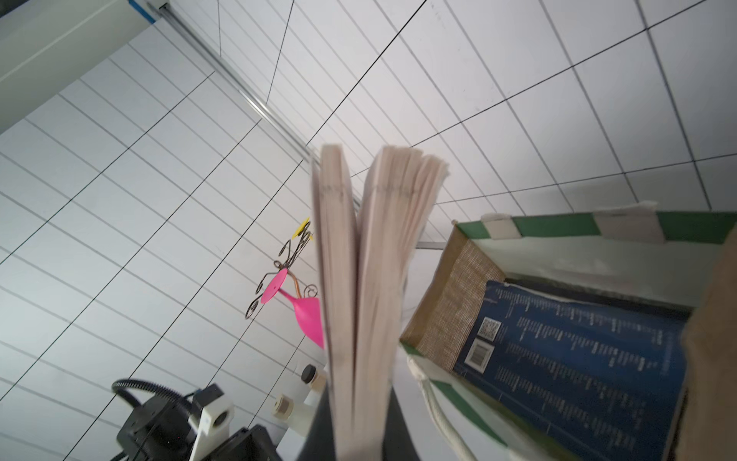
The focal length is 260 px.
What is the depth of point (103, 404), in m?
0.610
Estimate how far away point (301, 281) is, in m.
0.848
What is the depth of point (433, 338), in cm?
34.7
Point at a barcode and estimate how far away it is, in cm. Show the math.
Pixel: (480, 354)
Edges: (473, 367), (485, 342)
Apparent size = √((485 − 473)² + (367 − 342)²) = 28 px
Physical size ≈ 3.5 cm
Distance from the camera = focal length × physical size ÷ apparent size = 260 × 3.5 ÷ 28 = 32.5 cm
